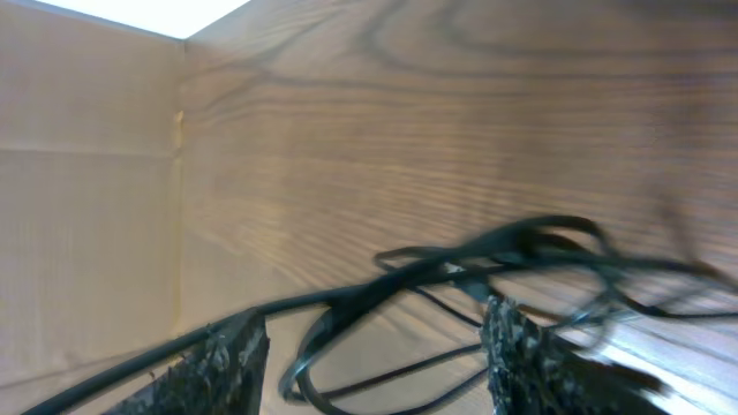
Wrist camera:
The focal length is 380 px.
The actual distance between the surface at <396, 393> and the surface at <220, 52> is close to 53.7 centimeters.
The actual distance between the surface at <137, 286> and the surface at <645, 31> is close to 81.8 centimeters.
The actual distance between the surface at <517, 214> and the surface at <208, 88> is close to 55.9 centimeters.
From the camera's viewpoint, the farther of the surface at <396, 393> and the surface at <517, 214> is the surface at <396, 393>.
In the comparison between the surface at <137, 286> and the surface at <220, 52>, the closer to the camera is the surface at <220, 52>.
